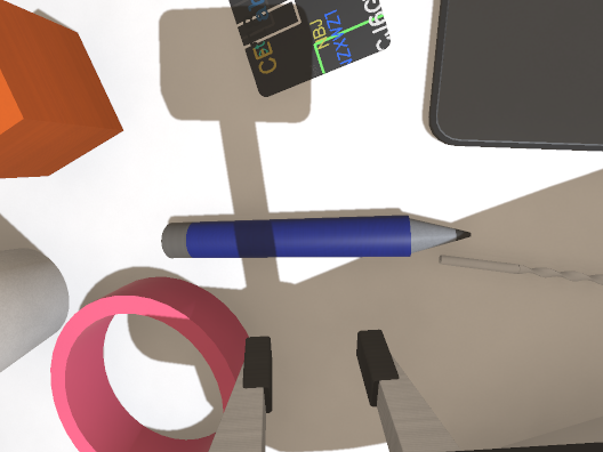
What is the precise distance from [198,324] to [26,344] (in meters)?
0.086

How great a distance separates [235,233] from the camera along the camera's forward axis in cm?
14.1

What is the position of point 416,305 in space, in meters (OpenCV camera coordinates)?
(0.045, 0.032, 0.148)

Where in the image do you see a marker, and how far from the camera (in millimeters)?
(306,237), 135 millimeters

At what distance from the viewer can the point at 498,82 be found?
0.396ft

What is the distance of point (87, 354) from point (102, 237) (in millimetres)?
56

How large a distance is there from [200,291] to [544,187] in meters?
0.142

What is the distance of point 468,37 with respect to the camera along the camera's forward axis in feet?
0.393

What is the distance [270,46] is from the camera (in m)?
0.139

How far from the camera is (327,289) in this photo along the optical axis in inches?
6.04

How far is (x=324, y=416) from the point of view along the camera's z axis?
6.46 inches

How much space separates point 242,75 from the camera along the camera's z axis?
0.471 feet

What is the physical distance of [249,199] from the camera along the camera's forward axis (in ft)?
0.501

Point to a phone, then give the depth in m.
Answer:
(564, 23), 0.115 m

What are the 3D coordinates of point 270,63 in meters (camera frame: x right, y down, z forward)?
(-0.013, -0.065, 0.140)

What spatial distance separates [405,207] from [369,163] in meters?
0.022
